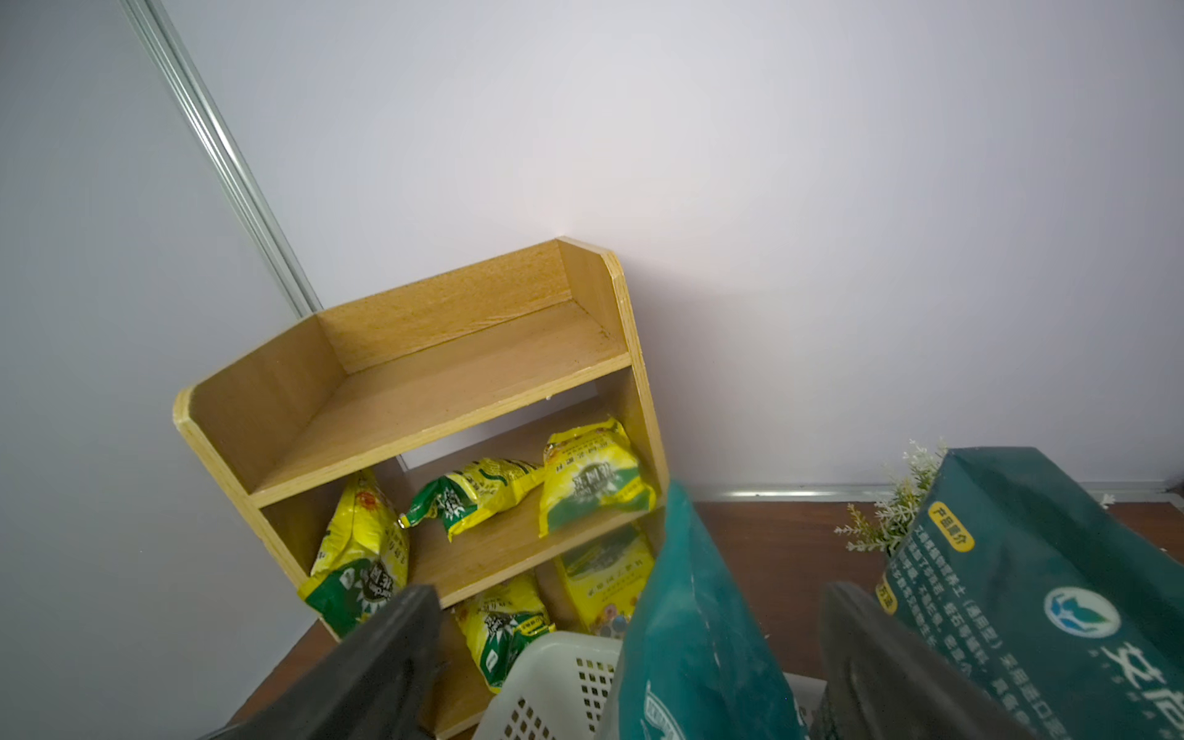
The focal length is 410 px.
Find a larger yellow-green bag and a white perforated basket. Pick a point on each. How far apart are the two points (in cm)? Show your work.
Larger yellow-green bag: pixel (589, 460), depth ≈ 44.0 cm
White perforated basket: pixel (549, 705), depth ≈ 38.6 cm
Difference across the image ≈ 20.5 cm
Depth difference = 44.0 - 38.6 = 5.4 cm
Total distance = √(difference across the image² + depth difference²) = √(20.5² + 5.4²) = 21.2 cm
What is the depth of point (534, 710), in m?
0.374
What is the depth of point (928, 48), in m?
0.393
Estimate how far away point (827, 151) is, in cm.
44.8
